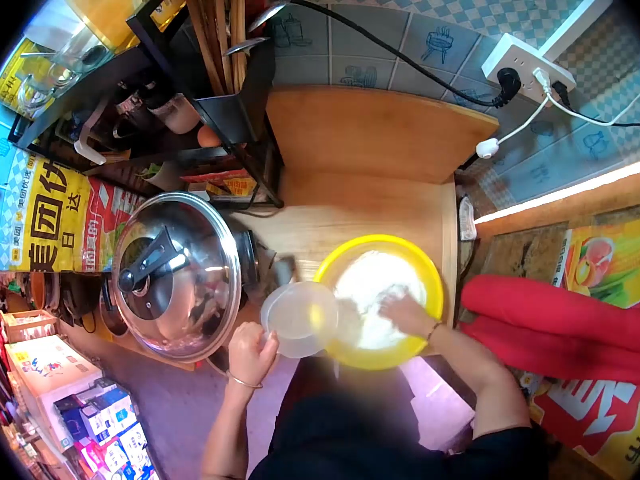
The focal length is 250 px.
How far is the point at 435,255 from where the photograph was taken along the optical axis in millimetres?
626

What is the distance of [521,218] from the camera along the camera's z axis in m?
0.582

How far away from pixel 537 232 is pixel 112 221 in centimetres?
110.3

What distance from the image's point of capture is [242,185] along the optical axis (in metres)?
0.518

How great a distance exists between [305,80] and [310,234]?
0.394 metres

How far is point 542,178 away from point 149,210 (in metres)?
0.931

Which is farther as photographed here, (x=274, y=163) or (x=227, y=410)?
(x=274, y=163)

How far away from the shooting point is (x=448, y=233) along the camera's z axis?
630mm

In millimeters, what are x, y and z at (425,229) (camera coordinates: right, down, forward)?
(291, -32, 640)

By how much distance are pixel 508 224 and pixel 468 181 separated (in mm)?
203

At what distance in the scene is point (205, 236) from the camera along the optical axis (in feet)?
1.485

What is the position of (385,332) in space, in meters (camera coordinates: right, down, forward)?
(0.168, 0.238, 0.587)

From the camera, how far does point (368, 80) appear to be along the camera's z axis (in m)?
0.334

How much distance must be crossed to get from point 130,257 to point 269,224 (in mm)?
367

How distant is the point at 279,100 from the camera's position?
1.230 feet

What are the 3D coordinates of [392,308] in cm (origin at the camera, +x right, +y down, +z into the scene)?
(17.0, 16.0, 54.4)

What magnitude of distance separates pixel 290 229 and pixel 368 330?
33.4 centimetres

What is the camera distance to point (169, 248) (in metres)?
0.321

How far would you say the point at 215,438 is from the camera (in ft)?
0.885
